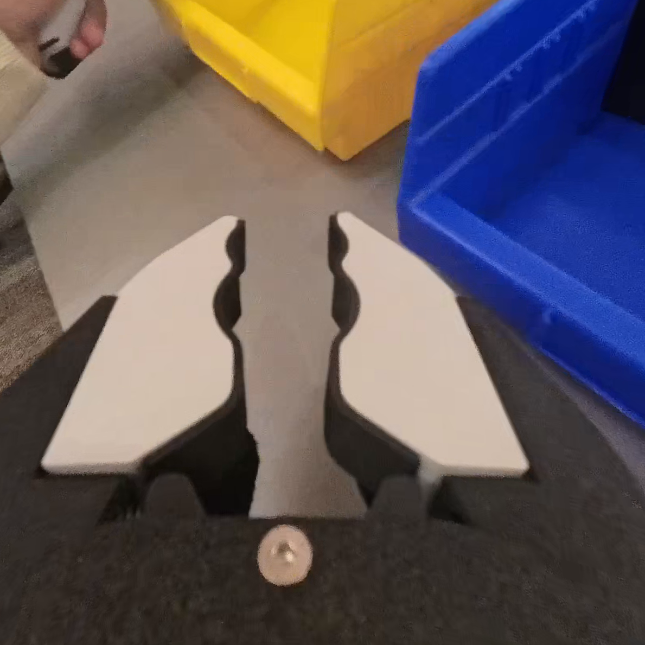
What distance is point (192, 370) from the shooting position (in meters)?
0.08

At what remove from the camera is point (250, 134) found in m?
0.26

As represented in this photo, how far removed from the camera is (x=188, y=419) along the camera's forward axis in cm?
7.0

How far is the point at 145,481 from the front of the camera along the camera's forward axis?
65 millimetres

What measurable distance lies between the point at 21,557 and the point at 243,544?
0.088ft

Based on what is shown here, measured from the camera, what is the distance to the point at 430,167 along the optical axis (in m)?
0.16

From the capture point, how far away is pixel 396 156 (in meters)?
0.24

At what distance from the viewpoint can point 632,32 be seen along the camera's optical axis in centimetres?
19.5

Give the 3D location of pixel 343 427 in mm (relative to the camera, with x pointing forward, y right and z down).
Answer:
(76, 3, 16)

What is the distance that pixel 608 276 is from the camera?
0.20 m

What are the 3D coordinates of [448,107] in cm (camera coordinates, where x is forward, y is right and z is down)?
(14.4, 4.3, -7.5)

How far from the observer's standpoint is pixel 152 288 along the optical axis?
0.09 metres

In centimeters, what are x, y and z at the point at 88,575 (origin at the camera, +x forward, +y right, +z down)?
(5.1, -2.6, 2.7)
